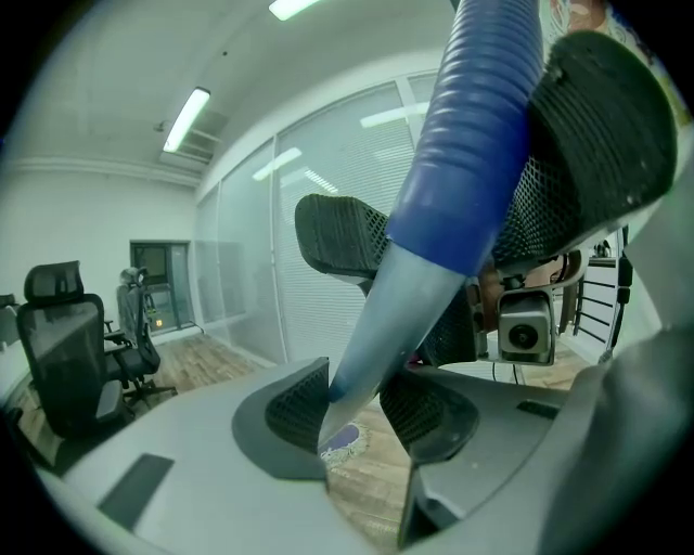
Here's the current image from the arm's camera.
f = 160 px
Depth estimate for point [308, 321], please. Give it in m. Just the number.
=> 1.25
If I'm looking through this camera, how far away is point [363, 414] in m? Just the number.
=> 1.04
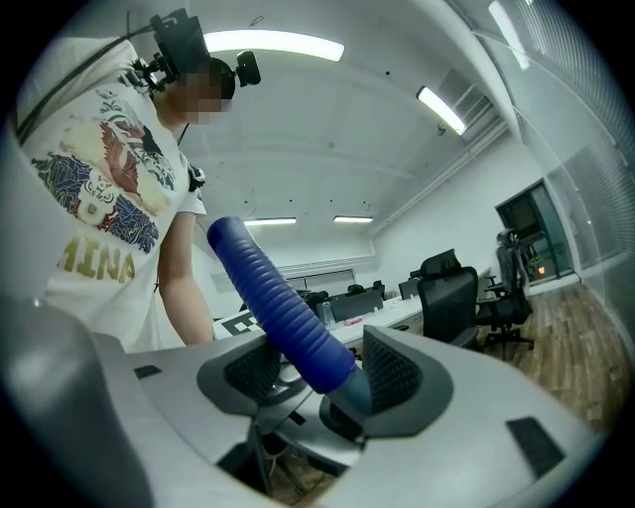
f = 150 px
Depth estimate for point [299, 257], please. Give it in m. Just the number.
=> 4.62
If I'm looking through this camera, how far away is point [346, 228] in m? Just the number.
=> 5.33
